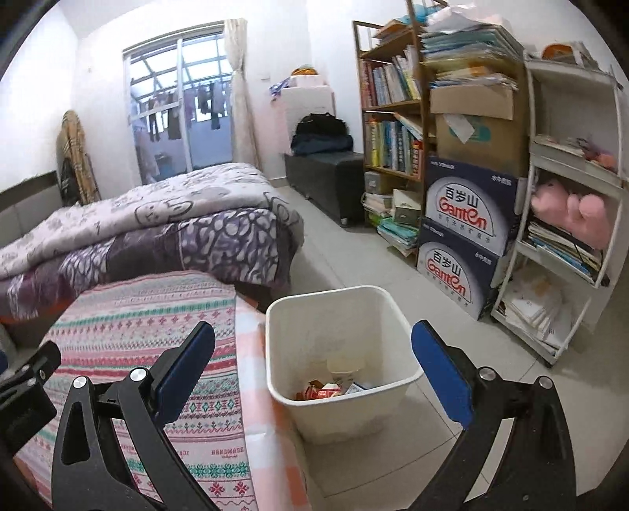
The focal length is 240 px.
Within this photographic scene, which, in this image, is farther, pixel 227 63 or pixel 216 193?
pixel 227 63

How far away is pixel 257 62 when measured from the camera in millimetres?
1935

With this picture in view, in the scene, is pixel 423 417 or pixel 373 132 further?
pixel 373 132

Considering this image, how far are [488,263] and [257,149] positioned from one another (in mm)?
2403

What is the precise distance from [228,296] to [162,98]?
277.1cm

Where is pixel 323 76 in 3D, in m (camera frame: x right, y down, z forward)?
(0.087, -1.807, 1.944)

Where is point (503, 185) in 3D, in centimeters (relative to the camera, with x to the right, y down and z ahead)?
(51.2, -19.4, 49.3)

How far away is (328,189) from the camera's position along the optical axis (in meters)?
1.418

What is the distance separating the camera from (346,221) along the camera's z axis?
4.624ft

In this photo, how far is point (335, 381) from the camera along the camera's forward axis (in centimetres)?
52.3

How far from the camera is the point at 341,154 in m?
1.610

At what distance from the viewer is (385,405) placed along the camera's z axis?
30.3cm

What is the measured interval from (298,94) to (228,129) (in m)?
0.961

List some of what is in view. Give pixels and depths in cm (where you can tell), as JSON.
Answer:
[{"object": "pink plush toy", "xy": [569, 212]}, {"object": "balcony door", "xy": [177, 106], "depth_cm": 196.7}, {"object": "stacked Ganten water cartons", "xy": [467, 231]}, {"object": "bin", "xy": [397, 377]}]

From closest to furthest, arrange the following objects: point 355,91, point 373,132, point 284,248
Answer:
point 284,248
point 373,132
point 355,91

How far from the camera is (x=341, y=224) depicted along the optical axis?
1448mm

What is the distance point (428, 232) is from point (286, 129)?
164.7 cm

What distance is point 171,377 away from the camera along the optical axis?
0.213 feet
